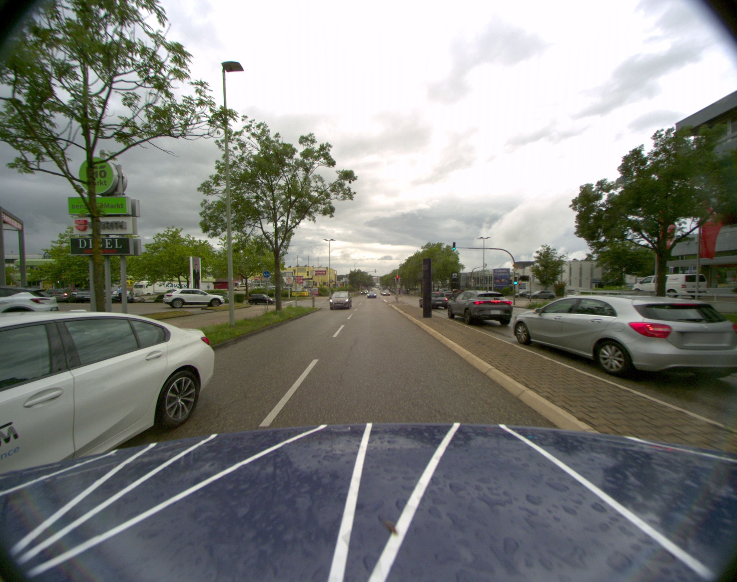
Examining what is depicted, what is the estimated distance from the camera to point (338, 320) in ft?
49.3

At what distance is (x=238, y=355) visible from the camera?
7.27m

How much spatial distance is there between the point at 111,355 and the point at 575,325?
25.3 ft

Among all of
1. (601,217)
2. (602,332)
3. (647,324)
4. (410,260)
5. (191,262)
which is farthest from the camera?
(410,260)

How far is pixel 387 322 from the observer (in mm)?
13403

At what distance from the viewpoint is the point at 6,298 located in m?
9.64

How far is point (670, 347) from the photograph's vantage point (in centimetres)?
392

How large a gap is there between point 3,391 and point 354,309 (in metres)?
22.2

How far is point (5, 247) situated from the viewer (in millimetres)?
15310

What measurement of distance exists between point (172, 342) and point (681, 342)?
7.19 metres

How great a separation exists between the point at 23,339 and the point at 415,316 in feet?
46.4

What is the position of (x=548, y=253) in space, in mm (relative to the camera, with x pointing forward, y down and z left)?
(56227, -8651, -38813)

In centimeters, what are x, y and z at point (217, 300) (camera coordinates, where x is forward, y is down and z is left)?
(2193, 57, 1295)

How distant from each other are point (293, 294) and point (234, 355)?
4873cm

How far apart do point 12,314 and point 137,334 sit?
507 inches

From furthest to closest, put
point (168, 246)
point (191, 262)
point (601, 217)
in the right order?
1. point (168, 246)
2. point (191, 262)
3. point (601, 217)

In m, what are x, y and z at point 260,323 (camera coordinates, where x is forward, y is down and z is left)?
(12.23, 1.40, 5.16)

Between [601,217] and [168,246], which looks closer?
[601,217]

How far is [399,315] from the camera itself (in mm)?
16588

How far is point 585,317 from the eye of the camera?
219 inches

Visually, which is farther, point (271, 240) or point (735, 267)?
point (735, 267)

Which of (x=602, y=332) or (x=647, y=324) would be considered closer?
(x=647, y=324)

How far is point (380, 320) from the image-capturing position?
46.6 ft
